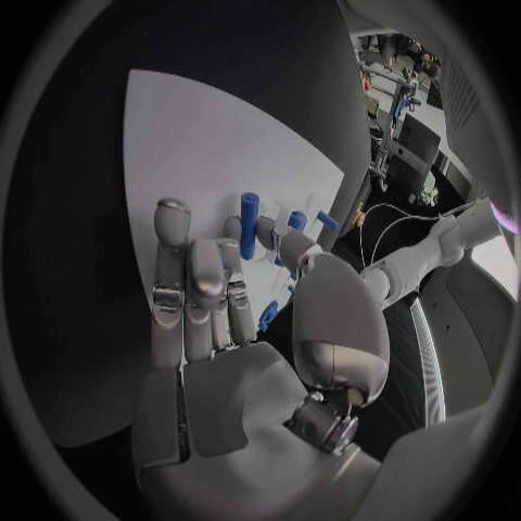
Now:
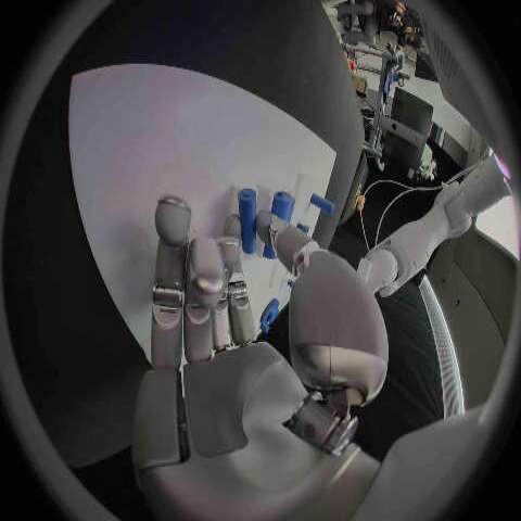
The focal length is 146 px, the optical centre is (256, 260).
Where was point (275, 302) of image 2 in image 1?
[274, 303]
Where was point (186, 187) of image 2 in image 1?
[222, 195]
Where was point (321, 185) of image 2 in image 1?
[326, 202]
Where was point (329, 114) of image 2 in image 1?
[341, 140]
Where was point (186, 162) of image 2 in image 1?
[225, 174]
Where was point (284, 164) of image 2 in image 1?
[299, 183]
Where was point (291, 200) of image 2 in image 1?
[303, 217]
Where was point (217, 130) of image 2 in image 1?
[252, 151]
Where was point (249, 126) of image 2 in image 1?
[277, 150]
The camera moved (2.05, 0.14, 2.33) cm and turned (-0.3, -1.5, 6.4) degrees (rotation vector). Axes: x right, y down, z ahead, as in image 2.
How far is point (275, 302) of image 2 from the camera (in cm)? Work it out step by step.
Match in image 1: (274, 303)
Lens distortion: too large to triangulate
Depth ≈ 33.4 cm
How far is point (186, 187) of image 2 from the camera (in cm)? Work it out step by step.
Match in image 1: (222, 195)
Lens distortion: too large to triangulate
Depth ≈ 9.4 cm
